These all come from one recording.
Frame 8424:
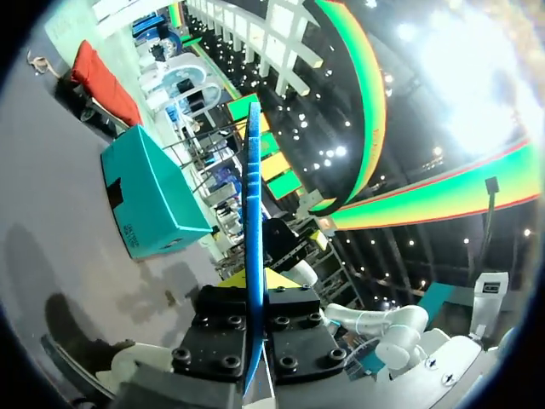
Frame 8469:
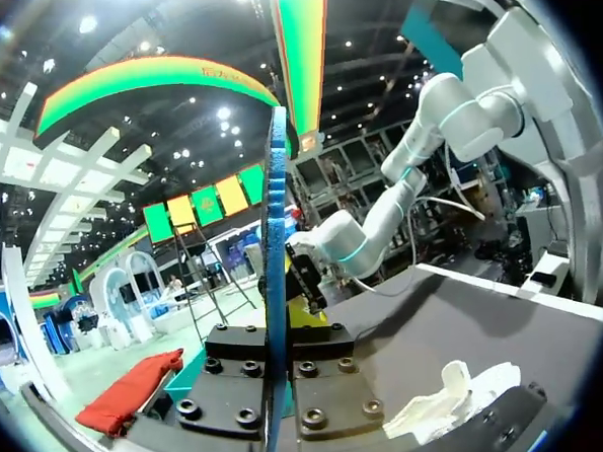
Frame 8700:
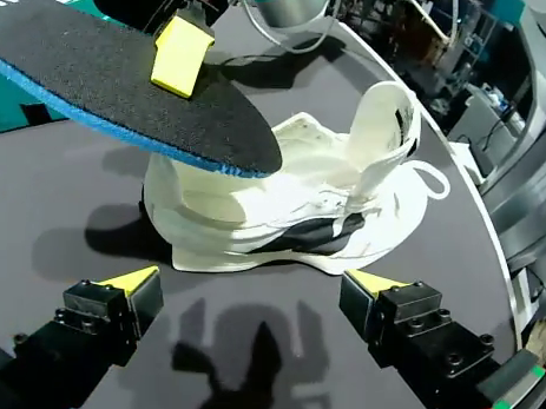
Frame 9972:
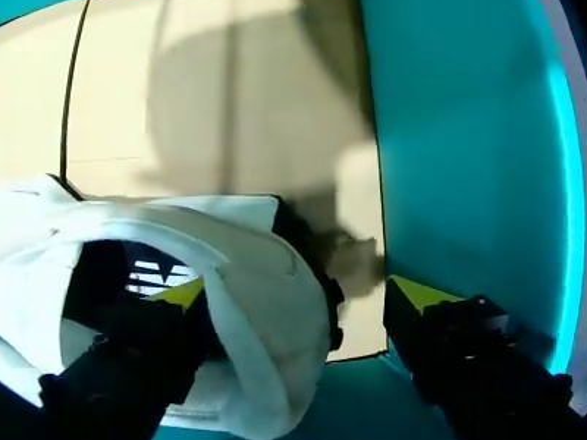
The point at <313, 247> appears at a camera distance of 0.2 meters.
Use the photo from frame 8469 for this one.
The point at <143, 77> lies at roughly 2.2 meters from the camera.
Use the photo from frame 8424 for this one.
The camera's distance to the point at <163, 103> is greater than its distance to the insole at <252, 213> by 4.4 meters.
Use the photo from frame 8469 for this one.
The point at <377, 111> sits 6.3 meters from the camera.
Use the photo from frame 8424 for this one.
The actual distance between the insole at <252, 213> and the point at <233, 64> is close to 9.1 meters.
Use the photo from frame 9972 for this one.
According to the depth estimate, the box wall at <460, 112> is 0.1 meters from the camera.
